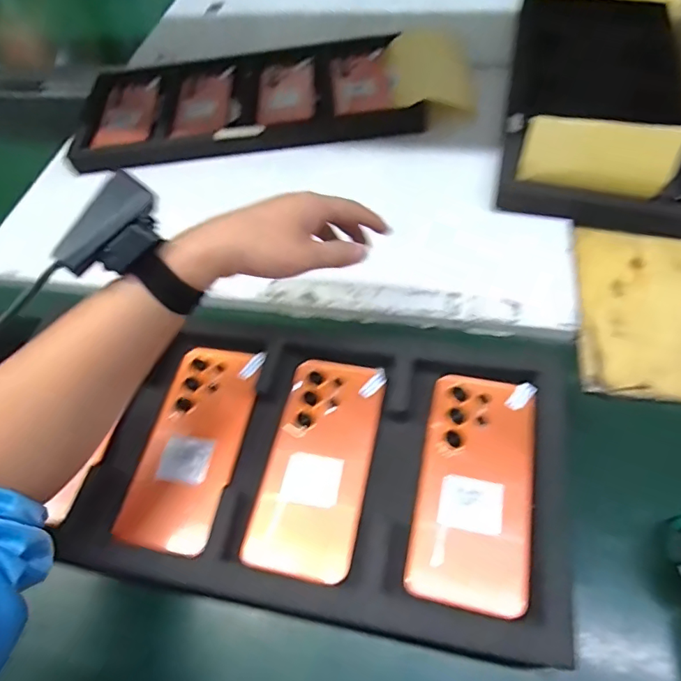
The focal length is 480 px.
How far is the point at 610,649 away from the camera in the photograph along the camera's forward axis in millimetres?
341

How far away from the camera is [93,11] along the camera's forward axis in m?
1.082

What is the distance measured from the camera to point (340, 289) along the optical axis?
509mm

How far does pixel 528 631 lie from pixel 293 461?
0.197 meters

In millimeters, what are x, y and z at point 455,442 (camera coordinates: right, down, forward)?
(91, 80, 382)

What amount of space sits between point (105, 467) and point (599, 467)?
0.415 meters

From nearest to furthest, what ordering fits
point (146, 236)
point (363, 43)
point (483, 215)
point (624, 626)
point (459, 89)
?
point (146, 236), point (624, 626), point (483, 215), point (459, 89), point (363, 43)

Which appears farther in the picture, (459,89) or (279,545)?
(459,89)

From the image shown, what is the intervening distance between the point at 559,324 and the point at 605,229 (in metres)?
0.152

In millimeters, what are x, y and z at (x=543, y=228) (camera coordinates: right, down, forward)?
(224, -123, 531)

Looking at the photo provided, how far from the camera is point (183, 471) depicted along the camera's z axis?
0.391 m

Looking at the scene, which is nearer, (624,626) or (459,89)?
(624,626)

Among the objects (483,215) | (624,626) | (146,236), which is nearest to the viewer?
(146,236)

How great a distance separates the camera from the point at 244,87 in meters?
0.717

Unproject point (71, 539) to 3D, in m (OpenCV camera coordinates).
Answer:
(-0.205, 0.152, 0.367)

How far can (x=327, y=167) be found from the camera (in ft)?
2.020

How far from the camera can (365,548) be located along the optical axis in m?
0.343

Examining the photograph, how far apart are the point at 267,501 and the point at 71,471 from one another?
0.453ft

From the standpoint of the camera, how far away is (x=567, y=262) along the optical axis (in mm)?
503

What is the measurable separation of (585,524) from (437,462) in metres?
0.134

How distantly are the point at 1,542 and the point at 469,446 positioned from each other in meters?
0.312

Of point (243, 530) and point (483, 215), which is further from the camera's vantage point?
point (483, 215)

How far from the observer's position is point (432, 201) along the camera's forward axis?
1.881 feet
